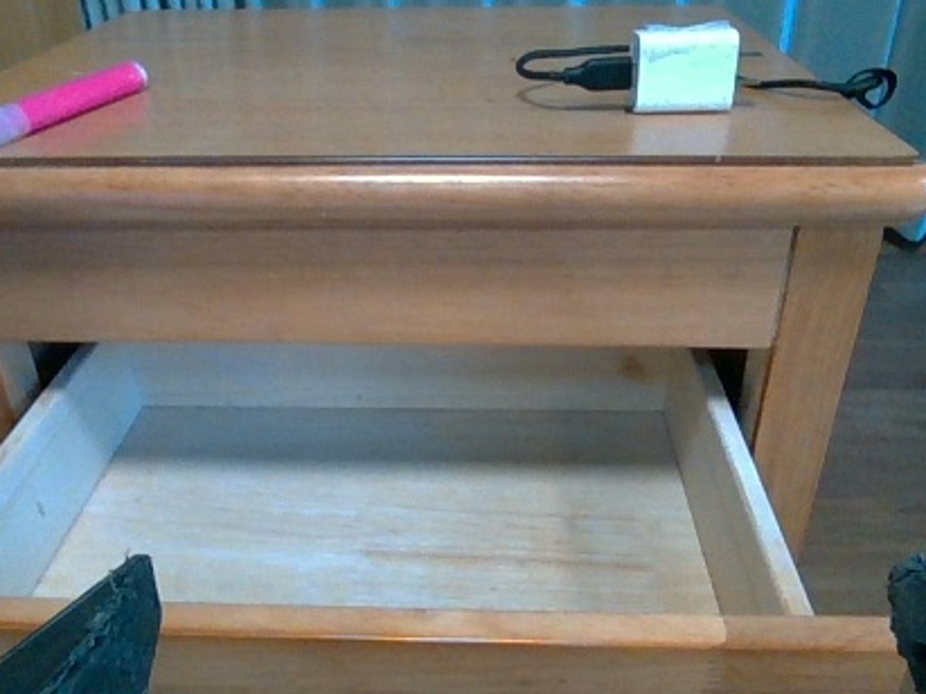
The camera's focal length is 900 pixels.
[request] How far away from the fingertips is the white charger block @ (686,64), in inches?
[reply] 14.6
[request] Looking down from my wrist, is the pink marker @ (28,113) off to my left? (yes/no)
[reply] Yes.
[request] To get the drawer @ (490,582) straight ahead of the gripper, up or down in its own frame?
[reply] down
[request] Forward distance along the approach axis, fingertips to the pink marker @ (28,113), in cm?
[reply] 33.9
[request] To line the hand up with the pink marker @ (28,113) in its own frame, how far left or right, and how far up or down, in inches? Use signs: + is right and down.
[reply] (-7.8, 1.2)
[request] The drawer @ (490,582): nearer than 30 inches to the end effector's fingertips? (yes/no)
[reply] Yes.
